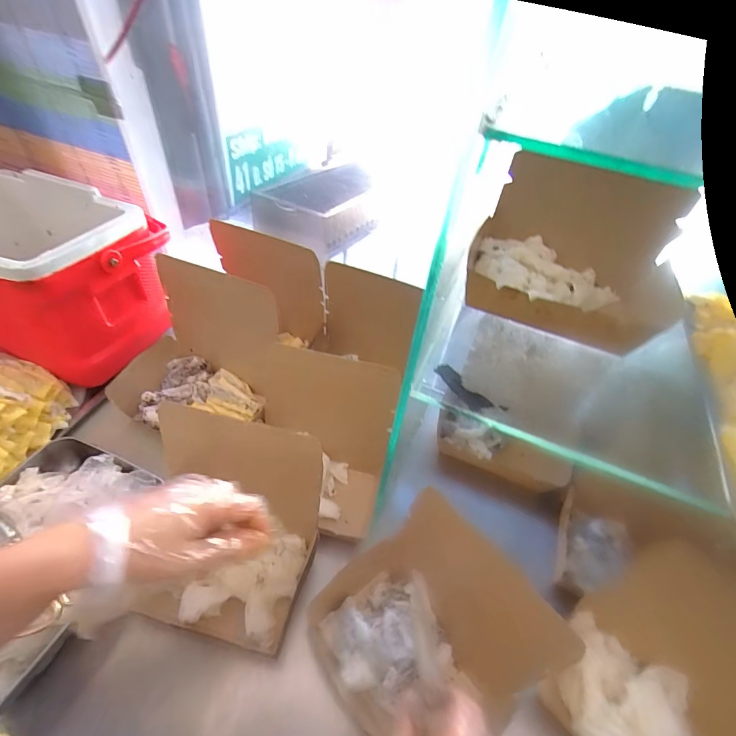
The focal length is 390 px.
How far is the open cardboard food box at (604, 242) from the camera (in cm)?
39.2
